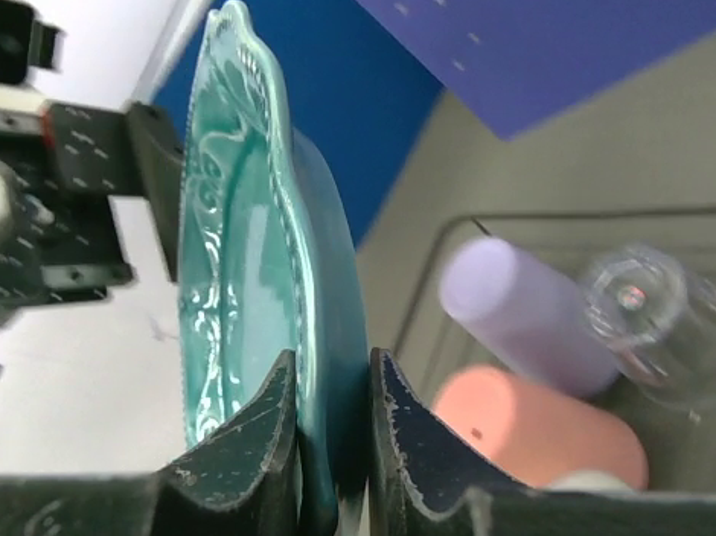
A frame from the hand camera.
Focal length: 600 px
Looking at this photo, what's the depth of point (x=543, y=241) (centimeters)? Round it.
56 cm
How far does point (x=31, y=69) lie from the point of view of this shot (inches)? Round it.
12 in
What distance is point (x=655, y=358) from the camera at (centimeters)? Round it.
34 cm
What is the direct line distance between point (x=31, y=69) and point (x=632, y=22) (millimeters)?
485 mm
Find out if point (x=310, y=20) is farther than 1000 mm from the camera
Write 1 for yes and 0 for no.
0
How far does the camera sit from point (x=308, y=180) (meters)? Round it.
0.13 m
